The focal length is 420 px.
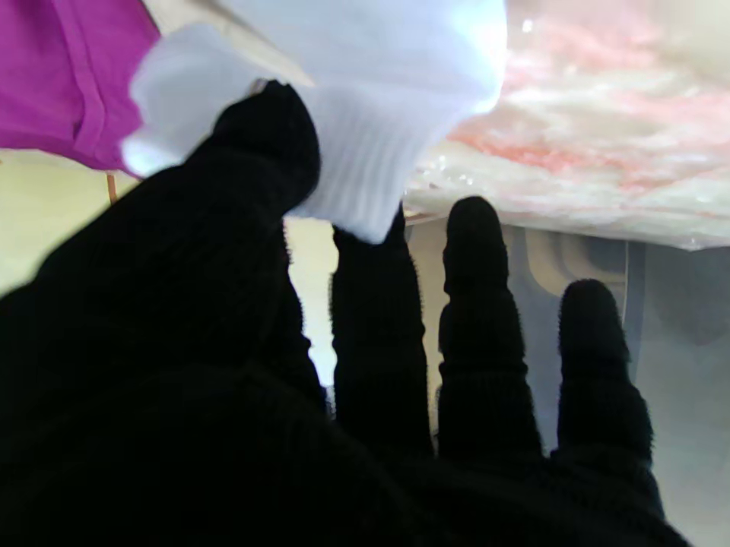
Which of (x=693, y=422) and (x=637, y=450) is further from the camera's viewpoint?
(x=693, y=422)

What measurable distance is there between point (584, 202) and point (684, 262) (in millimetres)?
294

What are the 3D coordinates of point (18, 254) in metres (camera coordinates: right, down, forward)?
(-0.494, -0.028, 0.608)

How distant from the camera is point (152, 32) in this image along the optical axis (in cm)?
14.1

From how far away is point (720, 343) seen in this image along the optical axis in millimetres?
503

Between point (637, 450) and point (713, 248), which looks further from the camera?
point (713, 248)

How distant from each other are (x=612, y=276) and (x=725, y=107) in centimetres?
43.5

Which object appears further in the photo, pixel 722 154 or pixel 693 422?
pixel 693 422

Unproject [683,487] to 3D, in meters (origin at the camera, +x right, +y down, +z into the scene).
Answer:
(0.406, 0.273, 0.510)

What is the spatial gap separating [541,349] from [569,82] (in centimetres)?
46.2

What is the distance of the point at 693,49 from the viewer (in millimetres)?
112

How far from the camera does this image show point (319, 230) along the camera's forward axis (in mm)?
582

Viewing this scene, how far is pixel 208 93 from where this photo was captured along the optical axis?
0.116 m

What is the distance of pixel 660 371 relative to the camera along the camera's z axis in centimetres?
51.6

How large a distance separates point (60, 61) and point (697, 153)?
288mm

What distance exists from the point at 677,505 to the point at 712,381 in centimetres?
16.4

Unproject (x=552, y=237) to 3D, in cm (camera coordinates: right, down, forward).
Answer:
(25.3, -4.9, 54.7)

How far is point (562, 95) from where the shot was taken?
0.500 feet

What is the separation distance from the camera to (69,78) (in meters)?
0.189

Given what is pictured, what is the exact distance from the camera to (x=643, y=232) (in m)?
0.439

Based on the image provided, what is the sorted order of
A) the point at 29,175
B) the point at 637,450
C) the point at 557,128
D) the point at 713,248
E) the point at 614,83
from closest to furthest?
the point at 637,450
the point at 614,83
the point at 557,128
the point at 713,248
the point at 29,175

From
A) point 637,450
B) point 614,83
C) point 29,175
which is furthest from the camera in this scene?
point 29,175

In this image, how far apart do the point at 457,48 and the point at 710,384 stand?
59.9cm
